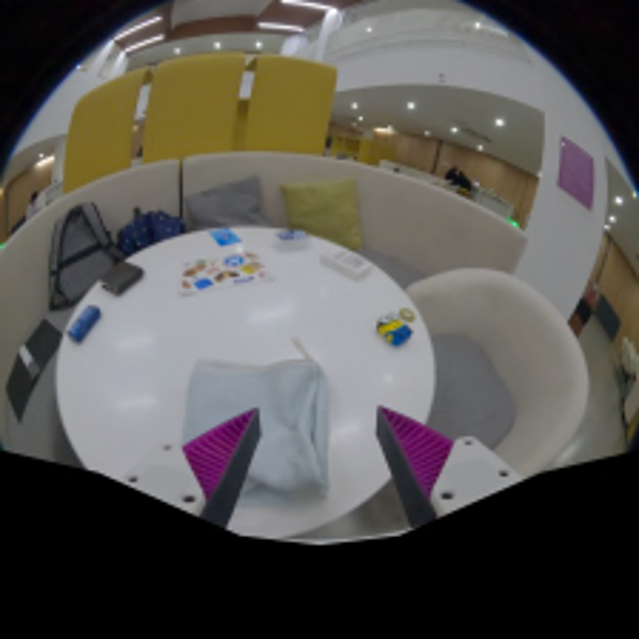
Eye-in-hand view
> Which of the spot at [440, 164] and the spot at [312, 395] is at the greater distance from the camera?
The spot at [440, 164]
> Which of the spot at [469, 366] and the spot at [246, 517] is at the greater distance from the camera?
The spot at [469, 366]
> Which of the spot at [437, 144] and the spot at [395, 198] is at the greater distance from the camera?
The spot at [437, 144]
> Report the depth value at the spot at [155, 346]. (in centimeters)
Roughly 35.6cm
